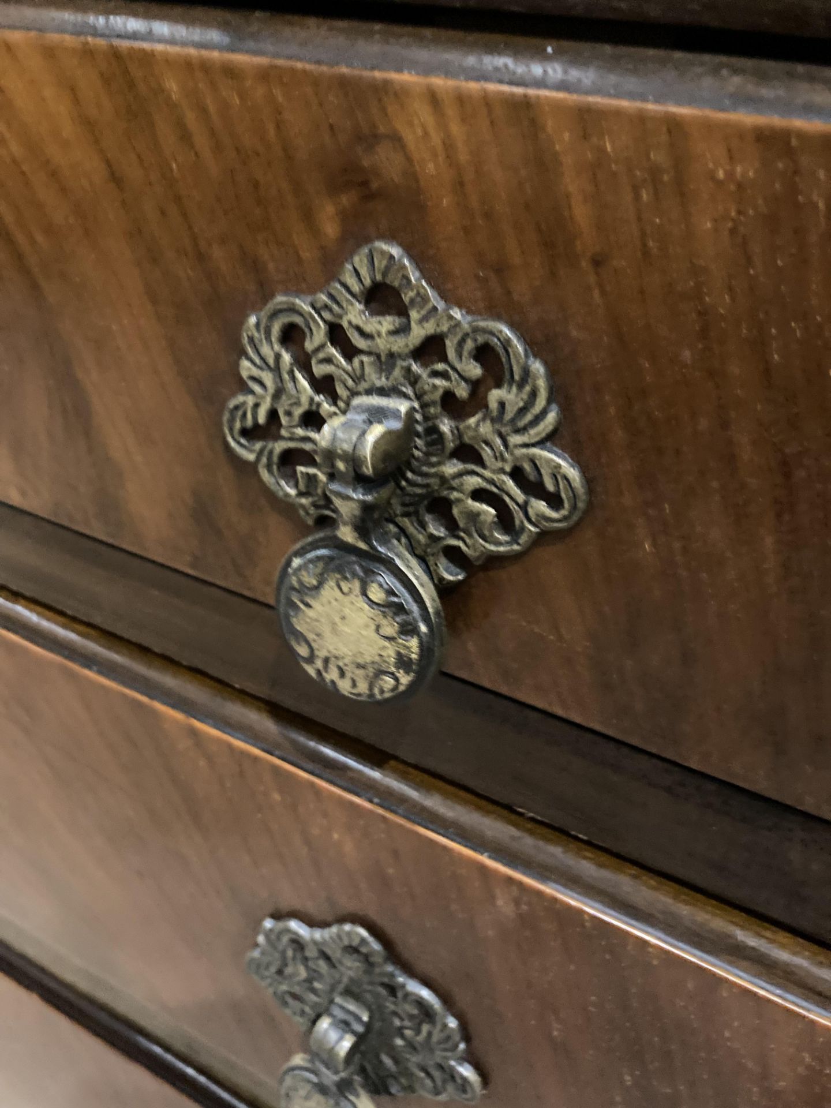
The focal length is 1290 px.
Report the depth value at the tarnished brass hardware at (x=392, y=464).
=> About 17.3 cm from the camera.
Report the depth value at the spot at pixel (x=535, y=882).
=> About 20.2 cm from the camera.
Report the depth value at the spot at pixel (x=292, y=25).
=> About 16.3 cm from the camera.
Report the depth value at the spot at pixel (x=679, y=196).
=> About 14.6 cm from the camera.
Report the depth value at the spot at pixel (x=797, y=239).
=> About 14.2 cm from the camera.
